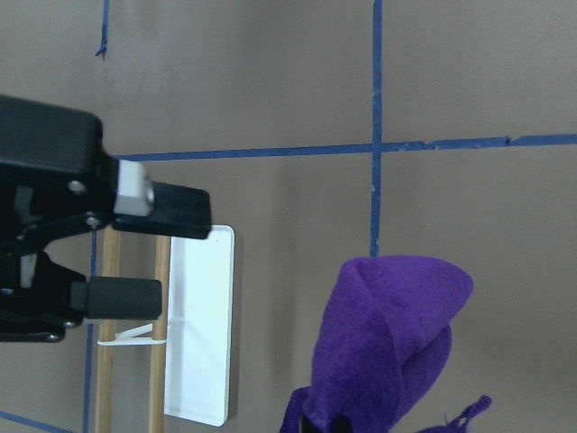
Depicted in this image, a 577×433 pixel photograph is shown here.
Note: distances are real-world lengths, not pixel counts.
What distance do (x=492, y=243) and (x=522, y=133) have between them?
110 mm

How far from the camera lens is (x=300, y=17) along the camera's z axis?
498 mm

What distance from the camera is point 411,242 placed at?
0.440 meters

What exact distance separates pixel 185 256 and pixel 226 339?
0.119 meters

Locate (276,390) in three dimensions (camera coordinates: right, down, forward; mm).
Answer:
(-16, 206, 490)

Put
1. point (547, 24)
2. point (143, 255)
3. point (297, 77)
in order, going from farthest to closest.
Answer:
point (143, 255) → point (297, 77) → point (547, 24)

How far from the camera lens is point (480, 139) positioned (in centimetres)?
41.9

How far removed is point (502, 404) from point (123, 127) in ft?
1.870

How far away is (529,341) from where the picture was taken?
1.297 ft

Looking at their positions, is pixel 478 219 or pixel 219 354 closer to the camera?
pixel 478 219

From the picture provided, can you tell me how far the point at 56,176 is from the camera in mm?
163

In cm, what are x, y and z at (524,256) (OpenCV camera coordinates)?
(22.5, 4.0, 40.0)

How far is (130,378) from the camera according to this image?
569 mm

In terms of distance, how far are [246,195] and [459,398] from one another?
0.320 metres

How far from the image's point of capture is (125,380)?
1.877ft

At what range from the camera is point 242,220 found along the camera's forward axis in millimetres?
516

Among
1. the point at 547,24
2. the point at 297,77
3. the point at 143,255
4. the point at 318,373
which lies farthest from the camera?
the point at 143,255

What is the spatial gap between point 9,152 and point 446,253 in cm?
38.4

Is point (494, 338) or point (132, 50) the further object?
point (132, 50)

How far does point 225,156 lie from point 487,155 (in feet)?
0.985

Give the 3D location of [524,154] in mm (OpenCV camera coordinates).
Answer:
(228, -59, 404)

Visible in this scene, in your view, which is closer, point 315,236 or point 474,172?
point 474,172

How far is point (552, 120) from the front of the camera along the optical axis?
39.6 cm
